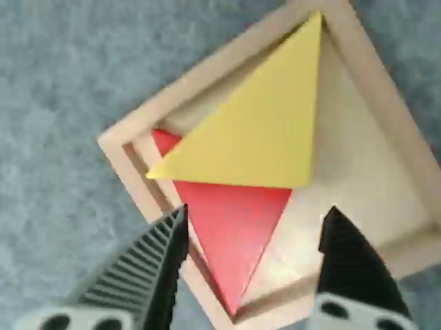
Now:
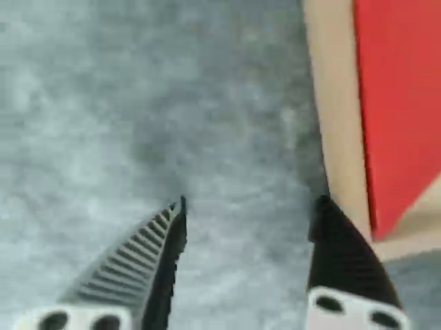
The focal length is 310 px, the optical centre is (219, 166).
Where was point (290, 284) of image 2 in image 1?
hidden
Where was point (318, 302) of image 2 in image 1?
on the gripper
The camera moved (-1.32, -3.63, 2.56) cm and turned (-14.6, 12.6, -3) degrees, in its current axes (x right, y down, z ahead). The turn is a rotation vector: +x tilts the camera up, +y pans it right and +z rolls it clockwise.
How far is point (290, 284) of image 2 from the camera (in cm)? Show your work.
Same point in image 1: hidden, so can't triangulate
Estimated depth ≈ 14.0 cm
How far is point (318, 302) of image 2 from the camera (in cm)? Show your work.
Same point in image 1: it moves with the camera, so can't triangulate
Estimated depth ≈ 7.6 cm
